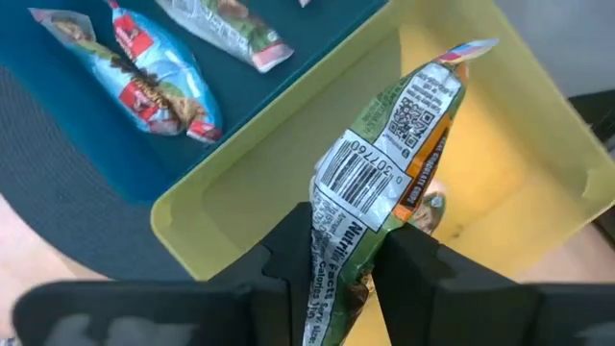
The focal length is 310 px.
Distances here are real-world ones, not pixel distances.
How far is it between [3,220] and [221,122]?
23.2 cm

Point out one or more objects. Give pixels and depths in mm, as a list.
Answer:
- green-and-orange wrapped granola bar (390, 183): 83 mm
- yellow rectangular plastic tray (287, 144): 269 mm

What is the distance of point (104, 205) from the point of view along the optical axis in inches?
11.06

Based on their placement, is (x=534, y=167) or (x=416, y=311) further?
(x=534, y=167)

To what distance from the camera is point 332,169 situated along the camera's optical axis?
0.089m

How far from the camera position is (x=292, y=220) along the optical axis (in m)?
0.091

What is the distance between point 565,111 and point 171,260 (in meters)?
0.327

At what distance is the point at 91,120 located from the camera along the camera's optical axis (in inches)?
8.95

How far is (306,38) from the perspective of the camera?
262 millimetres

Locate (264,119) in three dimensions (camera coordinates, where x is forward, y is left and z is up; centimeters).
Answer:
(22.5, 3.1, 3.7)

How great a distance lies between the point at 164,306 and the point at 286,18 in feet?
0.892

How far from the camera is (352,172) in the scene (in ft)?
0.282

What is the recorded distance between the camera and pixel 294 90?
0.215m

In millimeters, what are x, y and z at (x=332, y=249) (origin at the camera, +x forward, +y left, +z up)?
(86, -7, -22)

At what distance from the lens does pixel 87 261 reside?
28.4 centimetres

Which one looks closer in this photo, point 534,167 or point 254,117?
point 254,117

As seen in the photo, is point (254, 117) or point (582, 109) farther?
point (582, 109)

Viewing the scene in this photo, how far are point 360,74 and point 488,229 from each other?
16.7 centimetres
